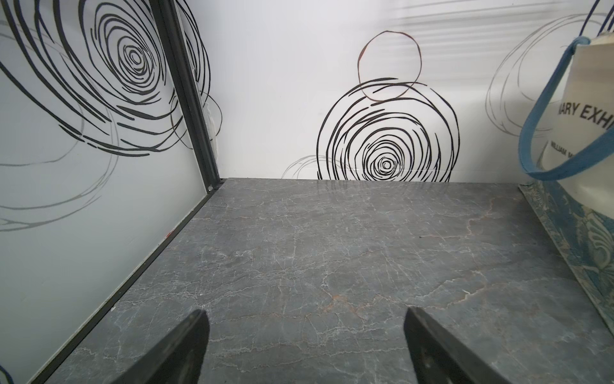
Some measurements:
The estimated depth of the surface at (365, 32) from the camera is 40.7 centimeters.
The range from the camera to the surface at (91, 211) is 29.6 centimeters.
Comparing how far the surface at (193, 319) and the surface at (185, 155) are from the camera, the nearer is the surface at (193, 319).
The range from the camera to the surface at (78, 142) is 28.1 centimeters.
